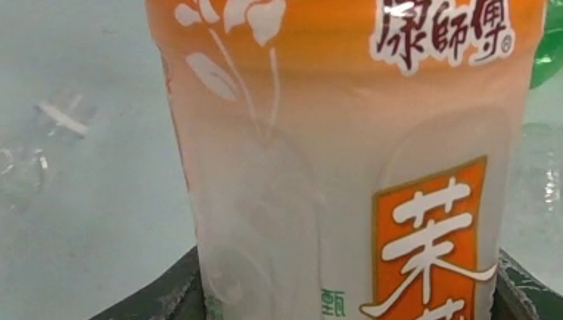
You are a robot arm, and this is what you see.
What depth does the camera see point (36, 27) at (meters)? 0.492 meters
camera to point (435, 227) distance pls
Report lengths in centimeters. 8.8 centimeters
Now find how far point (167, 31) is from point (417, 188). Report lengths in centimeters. 4.0 centimeters
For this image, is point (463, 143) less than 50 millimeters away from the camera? No
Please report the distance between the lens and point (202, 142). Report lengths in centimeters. 9.2 centimeters
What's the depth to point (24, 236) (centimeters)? 40.9 centimeters
